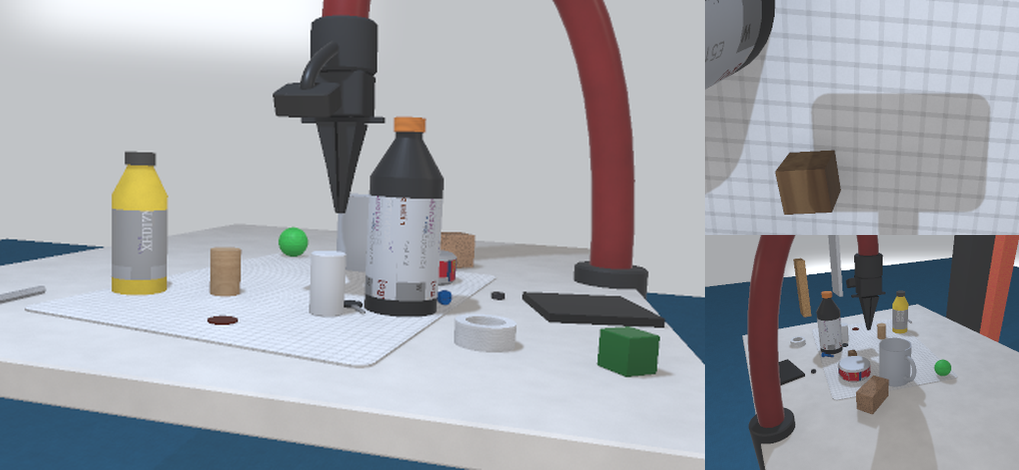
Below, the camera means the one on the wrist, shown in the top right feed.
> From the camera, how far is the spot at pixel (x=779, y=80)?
19.6 cm
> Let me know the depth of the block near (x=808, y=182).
18.7 cm
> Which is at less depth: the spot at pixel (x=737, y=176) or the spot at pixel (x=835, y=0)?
the spot at pixel (x=835, y=0)
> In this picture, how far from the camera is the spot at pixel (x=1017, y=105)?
18.3 cm
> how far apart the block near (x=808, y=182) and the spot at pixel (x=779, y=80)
4.5 cm
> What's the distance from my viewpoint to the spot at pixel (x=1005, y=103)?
18.4 cm
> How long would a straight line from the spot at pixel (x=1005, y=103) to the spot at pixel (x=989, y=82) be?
1.2 cm
